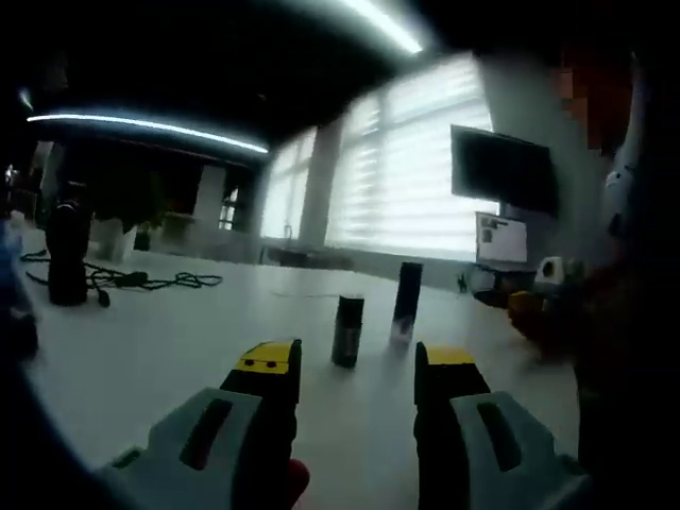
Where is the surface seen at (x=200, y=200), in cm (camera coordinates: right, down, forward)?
(-312.6, -96.3, 397.1)

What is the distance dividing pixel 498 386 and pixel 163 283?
0.632 m

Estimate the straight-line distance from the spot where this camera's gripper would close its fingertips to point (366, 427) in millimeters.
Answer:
89

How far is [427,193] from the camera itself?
60.59 inches

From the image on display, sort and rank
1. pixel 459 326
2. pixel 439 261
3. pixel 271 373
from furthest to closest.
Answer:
pixel 439 261
pixel 459 326
pixel 271 373

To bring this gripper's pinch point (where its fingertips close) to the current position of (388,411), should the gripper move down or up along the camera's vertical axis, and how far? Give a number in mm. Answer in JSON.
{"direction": "down", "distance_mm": 90}

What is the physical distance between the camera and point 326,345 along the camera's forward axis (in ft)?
0.924

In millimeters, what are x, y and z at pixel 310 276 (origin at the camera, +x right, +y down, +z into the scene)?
(-151, 126, 908)

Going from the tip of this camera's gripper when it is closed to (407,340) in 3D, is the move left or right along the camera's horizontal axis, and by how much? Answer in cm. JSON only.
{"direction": "right", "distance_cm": 8.8}

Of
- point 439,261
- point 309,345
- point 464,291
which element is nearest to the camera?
point 309,345

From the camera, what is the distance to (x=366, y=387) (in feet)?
0.621

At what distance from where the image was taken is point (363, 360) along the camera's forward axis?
249 mm

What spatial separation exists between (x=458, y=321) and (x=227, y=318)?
0.461 m

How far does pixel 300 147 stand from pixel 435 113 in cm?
227.4

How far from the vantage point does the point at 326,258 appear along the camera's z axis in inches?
93.95

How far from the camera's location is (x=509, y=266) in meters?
0.889

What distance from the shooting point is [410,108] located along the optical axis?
169.7cm

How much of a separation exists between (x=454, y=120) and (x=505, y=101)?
45.1 cm

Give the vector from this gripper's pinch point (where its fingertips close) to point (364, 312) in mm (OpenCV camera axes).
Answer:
(39, 94, 346)

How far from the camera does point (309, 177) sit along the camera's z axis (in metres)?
2.837

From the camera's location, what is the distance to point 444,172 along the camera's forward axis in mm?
1437

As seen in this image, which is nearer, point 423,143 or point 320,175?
point 423,143

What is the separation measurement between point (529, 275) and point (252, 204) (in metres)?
4.872

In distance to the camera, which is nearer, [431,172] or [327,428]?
[327,428]

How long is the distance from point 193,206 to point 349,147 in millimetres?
3623

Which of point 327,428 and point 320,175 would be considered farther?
point 320,175

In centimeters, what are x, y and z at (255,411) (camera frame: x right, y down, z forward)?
(-3.0, 5.3, 5.3)
